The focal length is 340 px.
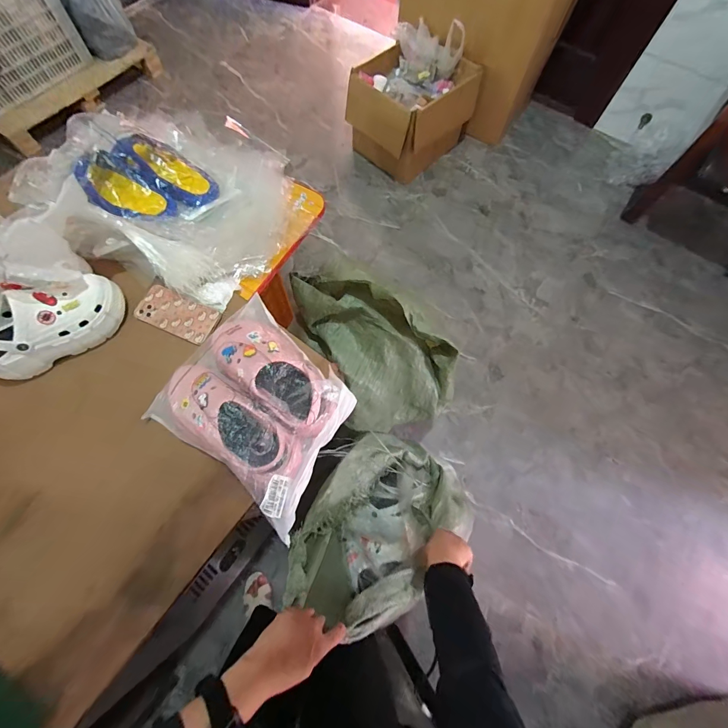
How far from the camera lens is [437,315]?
140.3cm

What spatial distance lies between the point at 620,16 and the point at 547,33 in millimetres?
447

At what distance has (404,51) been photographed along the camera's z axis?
1.413 meters

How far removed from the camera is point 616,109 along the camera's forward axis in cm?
158.8

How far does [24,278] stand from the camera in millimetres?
533

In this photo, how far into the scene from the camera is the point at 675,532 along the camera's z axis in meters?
1.096

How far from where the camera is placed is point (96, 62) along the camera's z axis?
1.642 meters

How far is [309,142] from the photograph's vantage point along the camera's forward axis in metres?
1.702

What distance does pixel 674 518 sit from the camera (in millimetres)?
1110

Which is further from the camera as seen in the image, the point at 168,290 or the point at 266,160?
the point at 266,160

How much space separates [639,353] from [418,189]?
117.8cm

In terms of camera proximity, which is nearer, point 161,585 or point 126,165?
point 161,585

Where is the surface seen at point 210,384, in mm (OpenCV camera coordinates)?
(-249, 33, 543)

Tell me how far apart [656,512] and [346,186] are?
1.785 meters

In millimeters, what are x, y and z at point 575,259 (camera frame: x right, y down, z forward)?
(938, -464, 1486)

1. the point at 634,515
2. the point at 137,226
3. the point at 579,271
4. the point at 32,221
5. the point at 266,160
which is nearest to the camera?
the point at 32,221

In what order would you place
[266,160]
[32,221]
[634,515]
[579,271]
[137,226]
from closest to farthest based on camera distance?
[32,221]
[137,226]
[266,160]
[634,515]
[579,271]

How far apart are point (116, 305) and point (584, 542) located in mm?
1578

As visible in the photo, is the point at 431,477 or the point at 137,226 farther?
the point at 431,477

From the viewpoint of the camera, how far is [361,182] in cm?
161.7

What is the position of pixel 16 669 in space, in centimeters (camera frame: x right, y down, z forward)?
(-48.1, 42.3, 46.5)

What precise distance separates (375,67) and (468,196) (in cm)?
67.9

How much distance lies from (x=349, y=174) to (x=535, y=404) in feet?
4.446
